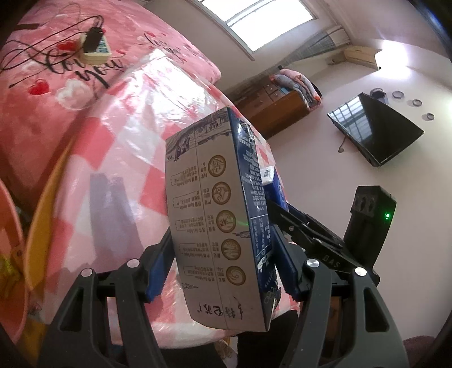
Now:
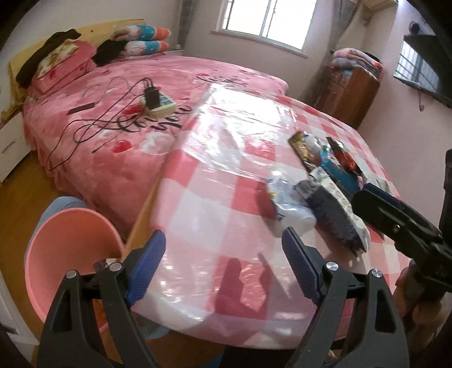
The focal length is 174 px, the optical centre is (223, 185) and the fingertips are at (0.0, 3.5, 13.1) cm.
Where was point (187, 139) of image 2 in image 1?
[109, 107]
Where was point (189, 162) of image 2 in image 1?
[104, 137]
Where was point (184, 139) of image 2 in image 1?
[106, 106]
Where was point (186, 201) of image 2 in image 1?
[93, 189]
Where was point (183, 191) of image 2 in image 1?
[92, 175]
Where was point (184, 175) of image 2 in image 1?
[96, 154]
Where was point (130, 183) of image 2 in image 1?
[34, 137]
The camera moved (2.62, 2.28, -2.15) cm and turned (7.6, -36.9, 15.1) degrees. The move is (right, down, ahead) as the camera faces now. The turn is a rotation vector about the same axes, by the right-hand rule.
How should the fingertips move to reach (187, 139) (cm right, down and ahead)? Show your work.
Match in image 1: (109, 107)
Lens distortion: too large to triangulate
Depth by eye ≈ 24.6 cm
Right of the camera ≈ -5.3 cm
Down from the camera ≈ -6.7 cm
From the fingertips = (right, down, depth) - fingertips = (-5.3, -6.7, 24.6) - (0.0, 3.5, 13.1) = (-5.3, -10.2, 11.5) cm
Between the fingers? no
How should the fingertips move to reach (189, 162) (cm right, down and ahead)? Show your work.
Match in image 1: (104, 137)
Lens distortion: too large to triangulate
Depth by eye ≈ 21.7 cm
Right of the camera ≈ -4.4 cm
Down from the camera ≈ -2.9 cm
From the fingertips = (right, down, depth) - fingertips = (-4.4, -2.9, 21.7) - (0.0, 3.5, 13.1) = (-4.4, -6.4, 8.6) cm
Between the fingers? no
